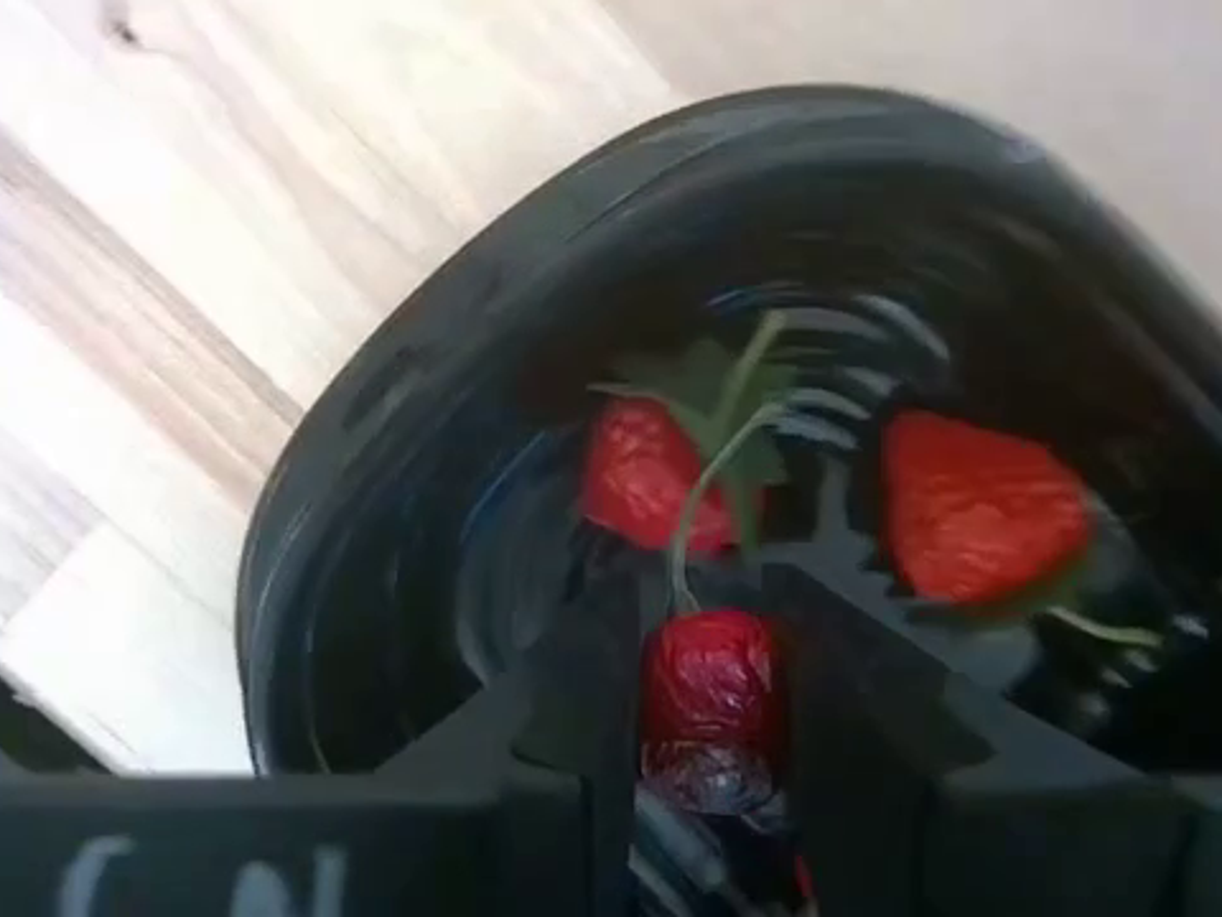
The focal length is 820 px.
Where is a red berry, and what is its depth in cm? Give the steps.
Location: (986, 505)
Edge pixels: (887, 508), (1085, 508)
Size in pixels = 1085 - 887 = 198 px
Physical size ≈ 3.4 cm
Distance from the camera = focal length × physical size / size in pixels = 820 × 3.4 / 198 = 14.1 cm
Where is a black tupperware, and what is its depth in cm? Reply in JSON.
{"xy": [838, 205], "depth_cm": 12.9}
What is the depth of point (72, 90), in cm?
15.5
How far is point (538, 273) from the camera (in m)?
0.124
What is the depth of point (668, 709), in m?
0.090
